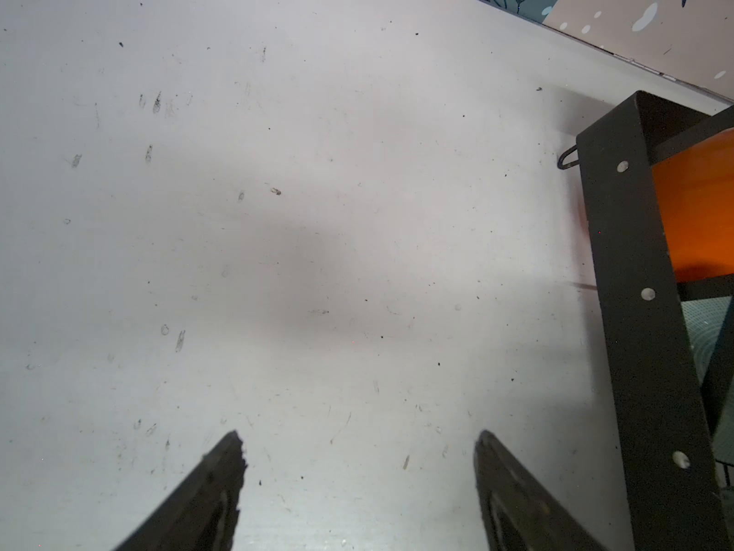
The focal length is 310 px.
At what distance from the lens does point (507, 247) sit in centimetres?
26.7

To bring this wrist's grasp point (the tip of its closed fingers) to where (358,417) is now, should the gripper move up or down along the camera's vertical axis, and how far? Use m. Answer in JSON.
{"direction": "down", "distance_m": 0.036}

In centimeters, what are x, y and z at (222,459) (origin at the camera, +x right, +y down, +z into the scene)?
(-3.9, 4.6, 8.2)

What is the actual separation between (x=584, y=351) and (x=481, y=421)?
0.114 metres

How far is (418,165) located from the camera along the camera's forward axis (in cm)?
26.0

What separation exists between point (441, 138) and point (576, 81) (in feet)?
0.666

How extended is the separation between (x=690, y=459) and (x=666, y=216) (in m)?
0.153

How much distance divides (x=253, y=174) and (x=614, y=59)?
0.450 m

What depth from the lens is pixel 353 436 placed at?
196 mm

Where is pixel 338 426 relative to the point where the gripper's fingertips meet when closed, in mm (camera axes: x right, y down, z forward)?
(-14, 39, 100)

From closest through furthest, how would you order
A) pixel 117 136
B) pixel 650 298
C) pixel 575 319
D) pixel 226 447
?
pixel 226 447 → pixel 117 136 → pixel 650 298 → pixel 575 319

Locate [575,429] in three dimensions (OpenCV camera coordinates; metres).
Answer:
(0.159, 0.110, 0.245)

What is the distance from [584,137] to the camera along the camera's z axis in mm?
283

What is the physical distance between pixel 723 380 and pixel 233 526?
26.0 centimetres

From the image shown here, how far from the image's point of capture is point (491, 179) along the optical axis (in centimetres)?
27.9

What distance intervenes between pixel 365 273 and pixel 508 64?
0.269 m

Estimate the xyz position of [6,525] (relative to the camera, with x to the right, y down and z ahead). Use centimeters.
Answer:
(-17.2, 11.1, 14.3)

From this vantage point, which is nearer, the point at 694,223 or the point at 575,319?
the point at 694,223

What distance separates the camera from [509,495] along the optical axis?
0.072 meters

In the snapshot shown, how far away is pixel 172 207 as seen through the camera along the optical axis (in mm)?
196

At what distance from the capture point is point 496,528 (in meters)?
0.082

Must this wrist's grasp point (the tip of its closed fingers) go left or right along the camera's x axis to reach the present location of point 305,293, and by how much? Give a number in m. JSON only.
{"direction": "left", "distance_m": 0.038}

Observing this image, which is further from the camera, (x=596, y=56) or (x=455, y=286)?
(x=596, y=56)

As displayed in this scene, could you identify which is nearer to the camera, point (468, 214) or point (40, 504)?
point (40, 504)

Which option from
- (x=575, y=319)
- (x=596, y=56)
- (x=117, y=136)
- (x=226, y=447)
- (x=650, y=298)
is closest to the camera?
(x=226, y=447)

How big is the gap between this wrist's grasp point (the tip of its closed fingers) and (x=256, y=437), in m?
0.113

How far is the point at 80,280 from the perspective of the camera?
0.173 metres
